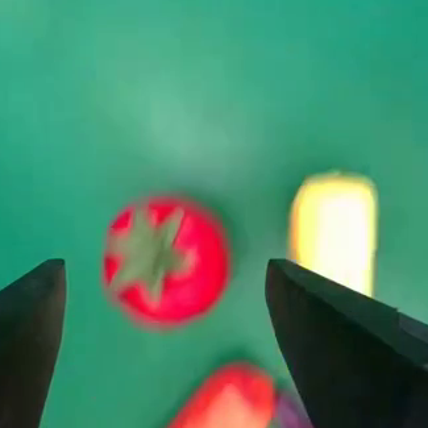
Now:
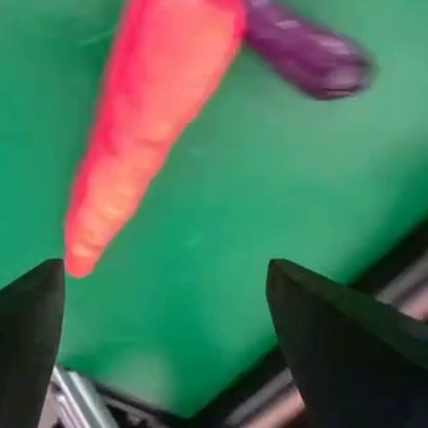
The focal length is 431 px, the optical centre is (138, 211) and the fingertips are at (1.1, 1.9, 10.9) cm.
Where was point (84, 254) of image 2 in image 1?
out of view
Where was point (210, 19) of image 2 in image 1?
[247, 420]
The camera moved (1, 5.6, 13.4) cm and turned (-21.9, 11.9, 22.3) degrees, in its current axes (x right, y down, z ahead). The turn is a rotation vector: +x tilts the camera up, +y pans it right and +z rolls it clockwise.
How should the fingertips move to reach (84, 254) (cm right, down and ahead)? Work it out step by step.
In image 1: out of view, so can't triangulate
Depth by eye ~ 21.6 cm
Right of the camera = (x - centre x) * depth / focal length = (84 - 138) * 21.6 / 431 = -2.7 cm
Down from the camera = (y - centre y) * depth / focal length = (254 - 211) * 21.6 / 431 = 2.2 cm
From the fingertips = (right, down, depth) - fingertips = (-2.7, 2.2, 21.6) - (1.1, 1.9, 10.9) = (-3.8, 0.3, 10.7) cm
Between the fingers? no
